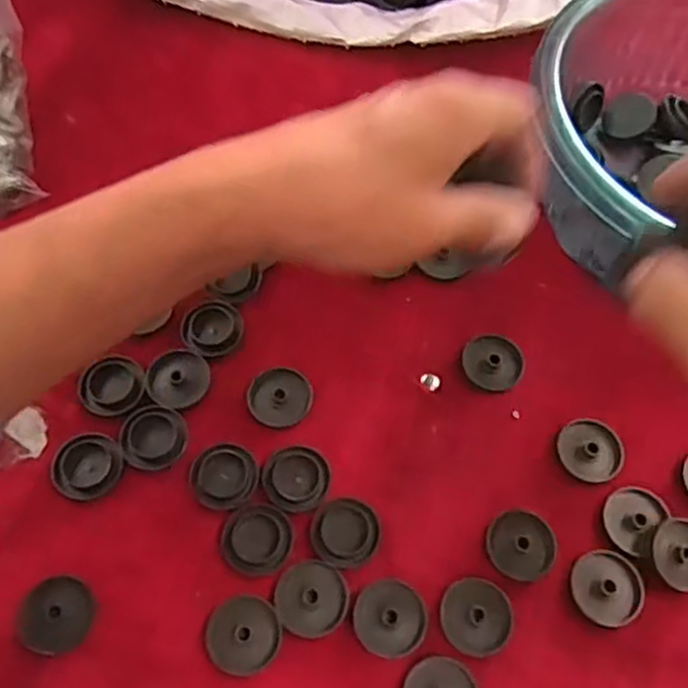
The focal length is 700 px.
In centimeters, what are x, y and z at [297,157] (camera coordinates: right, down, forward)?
(-1.5, -6.1, 22.9)

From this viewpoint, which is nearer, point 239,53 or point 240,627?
point 240,627

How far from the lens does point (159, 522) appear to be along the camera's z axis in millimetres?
338

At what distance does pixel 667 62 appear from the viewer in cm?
45.9

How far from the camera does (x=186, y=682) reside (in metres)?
0.309

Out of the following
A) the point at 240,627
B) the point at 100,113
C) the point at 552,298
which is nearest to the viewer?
the point at 240,627

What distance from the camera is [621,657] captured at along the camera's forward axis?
322 mm

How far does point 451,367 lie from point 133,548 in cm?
18.8

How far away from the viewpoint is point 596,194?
13.26 inches

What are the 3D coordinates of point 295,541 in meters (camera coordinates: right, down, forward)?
(-0.023, 0.094, 0.336)

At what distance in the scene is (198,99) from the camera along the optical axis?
0.485 m

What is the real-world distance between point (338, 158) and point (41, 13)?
0.363 metres

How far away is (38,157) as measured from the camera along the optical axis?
43.9cm

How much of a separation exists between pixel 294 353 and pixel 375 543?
0.109 meters

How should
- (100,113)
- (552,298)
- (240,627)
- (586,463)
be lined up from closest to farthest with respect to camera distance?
(240,627), (586,463), (552,298), (100,113)

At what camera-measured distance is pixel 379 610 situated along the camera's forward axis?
32.2 centimetres

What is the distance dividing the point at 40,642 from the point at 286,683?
110 mm

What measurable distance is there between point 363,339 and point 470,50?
22.6 centimetres

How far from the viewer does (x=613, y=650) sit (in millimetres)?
323

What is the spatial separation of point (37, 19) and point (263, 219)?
14.08 inches

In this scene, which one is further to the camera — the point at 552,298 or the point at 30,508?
the point at 552,298

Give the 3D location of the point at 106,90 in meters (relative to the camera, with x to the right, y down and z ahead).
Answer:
(-0.161, -0.172, 0.477)
